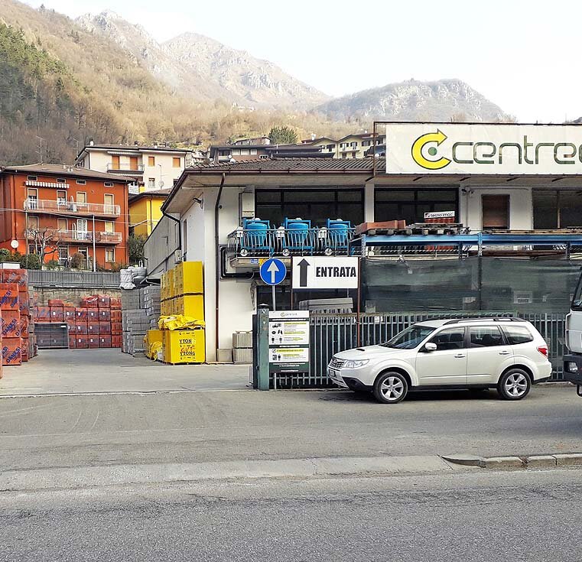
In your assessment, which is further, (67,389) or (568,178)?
(568,178)

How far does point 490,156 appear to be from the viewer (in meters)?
26.5

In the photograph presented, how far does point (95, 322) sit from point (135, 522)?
139 feet

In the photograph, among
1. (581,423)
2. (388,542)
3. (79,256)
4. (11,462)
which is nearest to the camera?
(388,542)

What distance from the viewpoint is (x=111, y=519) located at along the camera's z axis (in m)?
6.47

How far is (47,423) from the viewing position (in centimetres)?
1226

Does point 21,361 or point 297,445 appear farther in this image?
point 21,361

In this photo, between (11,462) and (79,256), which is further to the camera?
(79,256)

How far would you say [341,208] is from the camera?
92.8 ft

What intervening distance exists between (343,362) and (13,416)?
19.8ft

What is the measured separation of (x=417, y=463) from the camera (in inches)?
341

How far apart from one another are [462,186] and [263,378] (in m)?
14.9

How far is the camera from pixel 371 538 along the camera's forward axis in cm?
589

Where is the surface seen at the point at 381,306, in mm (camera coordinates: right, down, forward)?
(2069, 579, 17297)

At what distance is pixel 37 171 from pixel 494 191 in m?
59.2

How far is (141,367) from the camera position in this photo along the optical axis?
82.6ft

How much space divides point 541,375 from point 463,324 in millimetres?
1835

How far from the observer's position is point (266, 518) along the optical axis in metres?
6.46

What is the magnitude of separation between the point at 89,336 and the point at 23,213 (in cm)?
3318

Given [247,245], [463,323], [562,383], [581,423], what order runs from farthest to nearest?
[247,245]
[562,383]
[463,323]
[581,423]

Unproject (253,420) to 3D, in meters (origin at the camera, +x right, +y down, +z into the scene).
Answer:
(-0.61, 2.26, 12.24)

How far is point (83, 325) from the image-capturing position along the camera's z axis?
4734 cm

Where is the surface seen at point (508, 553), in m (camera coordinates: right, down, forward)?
(1.59, 2.00, 5.53)
